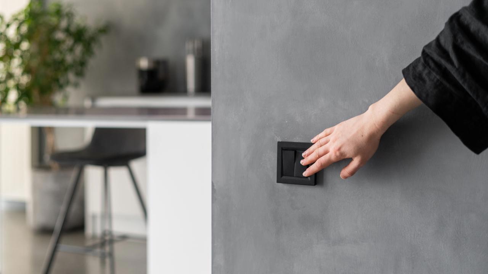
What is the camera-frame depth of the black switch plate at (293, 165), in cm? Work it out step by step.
Edge pixels: (296, 142), (296, 184)
Real span parallel to the image plane ≈ 8.1 cm
Span in pixels = 184 - 142 = 42 px
Focal length ≈ 510 px
Distance from the camera = focal length · real span / span in pixels = 510 · 8.1 / 42 = 98.4 cm
